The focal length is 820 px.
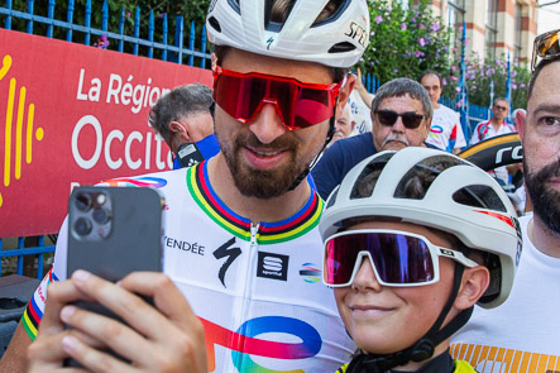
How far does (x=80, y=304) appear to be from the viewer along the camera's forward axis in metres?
1.01

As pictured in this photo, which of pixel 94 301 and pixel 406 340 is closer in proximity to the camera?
pixel 94 301

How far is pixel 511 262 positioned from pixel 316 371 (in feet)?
1.71

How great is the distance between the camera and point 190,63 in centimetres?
735

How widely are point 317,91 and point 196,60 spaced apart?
17.8ft

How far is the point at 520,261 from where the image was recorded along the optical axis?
2.36 metres

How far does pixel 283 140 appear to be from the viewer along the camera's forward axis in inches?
82.0

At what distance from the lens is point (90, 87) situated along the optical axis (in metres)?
5.52

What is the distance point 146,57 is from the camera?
20.7ft

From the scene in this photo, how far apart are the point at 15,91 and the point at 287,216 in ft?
10.6

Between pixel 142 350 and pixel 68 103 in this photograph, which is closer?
pixel 142 350

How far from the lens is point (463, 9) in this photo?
74.4 feet

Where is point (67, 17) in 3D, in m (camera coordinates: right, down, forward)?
(-1.50, -1.20, 5.63)

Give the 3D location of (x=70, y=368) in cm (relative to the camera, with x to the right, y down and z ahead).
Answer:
(-26, 22, 100)

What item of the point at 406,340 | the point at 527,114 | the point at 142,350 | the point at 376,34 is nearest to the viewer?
the point at 142,350

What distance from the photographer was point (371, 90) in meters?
11.5

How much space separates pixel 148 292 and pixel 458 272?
3.45ft

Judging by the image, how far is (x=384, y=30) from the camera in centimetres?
1216

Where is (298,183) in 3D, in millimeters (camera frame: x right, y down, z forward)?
(48, -8, 2183)

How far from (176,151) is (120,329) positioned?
351 cm

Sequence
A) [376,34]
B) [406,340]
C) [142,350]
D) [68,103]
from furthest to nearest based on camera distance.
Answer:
[376,34] → [68,103] → [406,340] → [142,350]

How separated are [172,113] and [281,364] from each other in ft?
8.96
